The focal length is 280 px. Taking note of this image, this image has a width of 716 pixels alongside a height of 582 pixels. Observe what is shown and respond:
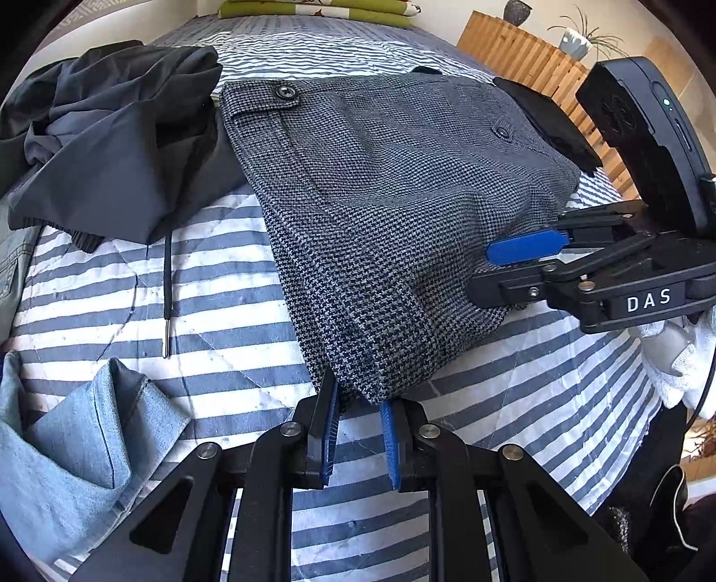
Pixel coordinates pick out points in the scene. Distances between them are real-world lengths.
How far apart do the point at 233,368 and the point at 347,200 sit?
4.24 inches

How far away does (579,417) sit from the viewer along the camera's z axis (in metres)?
0.144

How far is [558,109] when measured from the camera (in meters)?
0.388

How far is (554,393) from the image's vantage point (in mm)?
150

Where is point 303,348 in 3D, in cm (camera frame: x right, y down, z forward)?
(-2.5, 1.9, 12.1)

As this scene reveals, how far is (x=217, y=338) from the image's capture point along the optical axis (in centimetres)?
13.1

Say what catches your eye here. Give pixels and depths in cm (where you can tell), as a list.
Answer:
- dangling drawstring (168, 291): 13.0 cm
- dark hoodie (112, 134)
- striped quilt (202, 314): 13.3 cm

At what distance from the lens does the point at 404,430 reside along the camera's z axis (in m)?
0.082

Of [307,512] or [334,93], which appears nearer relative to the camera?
[307,512]

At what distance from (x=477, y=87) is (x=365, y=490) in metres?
0.422

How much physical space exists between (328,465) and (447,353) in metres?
0.074

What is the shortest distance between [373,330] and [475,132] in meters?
0.268

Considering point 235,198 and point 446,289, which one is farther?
point 235,198

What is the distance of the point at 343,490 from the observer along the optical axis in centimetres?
11.0

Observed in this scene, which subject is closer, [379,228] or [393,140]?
[379,228]

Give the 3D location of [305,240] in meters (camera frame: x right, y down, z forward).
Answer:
(-0.024, -0.030, 0.121)

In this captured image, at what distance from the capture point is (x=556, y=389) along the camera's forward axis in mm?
151

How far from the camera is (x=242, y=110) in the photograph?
14.5 cm
